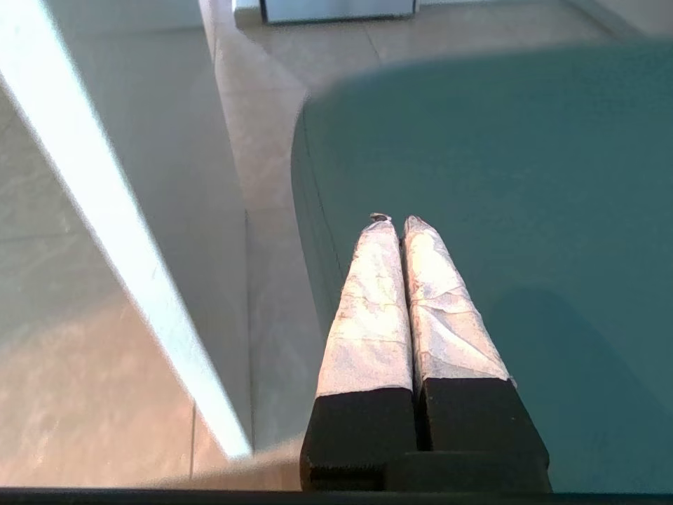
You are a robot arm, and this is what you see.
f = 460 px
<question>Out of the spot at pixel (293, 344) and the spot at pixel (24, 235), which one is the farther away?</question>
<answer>the spot at pixel (24, 235)</answer>
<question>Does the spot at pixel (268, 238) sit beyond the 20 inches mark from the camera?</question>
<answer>yes</answer>
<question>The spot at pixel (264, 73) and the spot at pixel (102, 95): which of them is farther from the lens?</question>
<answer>the spot at pixel (264, 73)</answer>
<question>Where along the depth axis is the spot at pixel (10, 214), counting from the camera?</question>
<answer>47.1 inches</answer>
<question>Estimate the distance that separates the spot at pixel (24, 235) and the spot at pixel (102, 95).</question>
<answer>40.1 inches</answer>
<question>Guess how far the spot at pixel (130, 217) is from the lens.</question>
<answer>14.6 inches</answer>
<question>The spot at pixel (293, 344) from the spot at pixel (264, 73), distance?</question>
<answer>46.1 inches</answer>
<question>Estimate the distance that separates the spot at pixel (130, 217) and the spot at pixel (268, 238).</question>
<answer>29.5 inches</answer>
